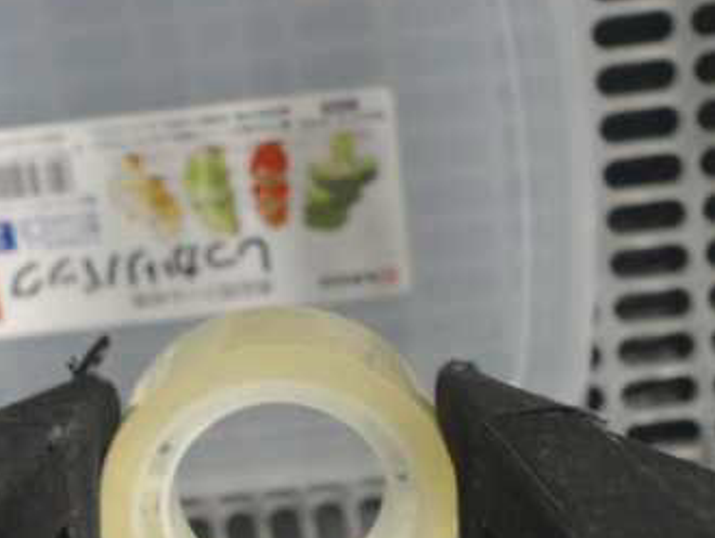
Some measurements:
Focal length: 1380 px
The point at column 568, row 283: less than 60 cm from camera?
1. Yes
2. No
1. Yes
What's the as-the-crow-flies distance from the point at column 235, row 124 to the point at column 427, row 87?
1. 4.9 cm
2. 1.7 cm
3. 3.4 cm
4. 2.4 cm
1. 4.9 cm
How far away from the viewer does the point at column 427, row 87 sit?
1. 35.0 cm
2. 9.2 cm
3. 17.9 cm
1. 35.0 cm
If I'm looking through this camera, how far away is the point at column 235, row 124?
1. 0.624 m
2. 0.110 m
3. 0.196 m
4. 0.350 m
4. 0.350 m
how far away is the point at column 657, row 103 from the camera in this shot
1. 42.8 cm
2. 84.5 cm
1. 42.8 cm
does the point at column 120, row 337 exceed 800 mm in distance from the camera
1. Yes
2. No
2. No
